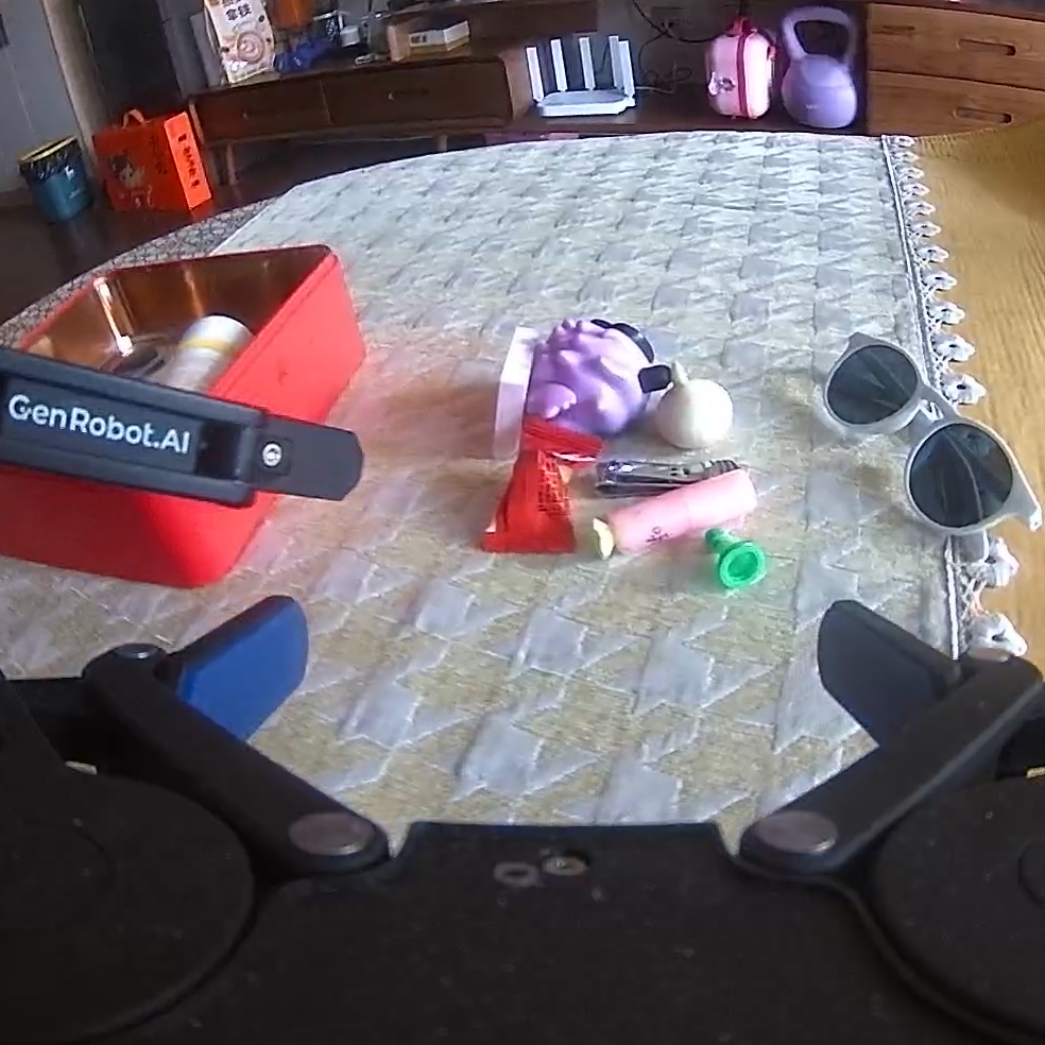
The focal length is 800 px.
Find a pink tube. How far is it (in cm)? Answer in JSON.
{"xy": [721, 499], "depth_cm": 28.1}
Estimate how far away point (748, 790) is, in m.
0.202
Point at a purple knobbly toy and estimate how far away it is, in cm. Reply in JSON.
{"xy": [585, 374], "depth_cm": 31.1}
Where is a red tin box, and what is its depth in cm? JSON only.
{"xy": [303, 355], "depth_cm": 35.8}
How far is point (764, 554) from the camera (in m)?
0.261
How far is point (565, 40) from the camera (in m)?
1.822
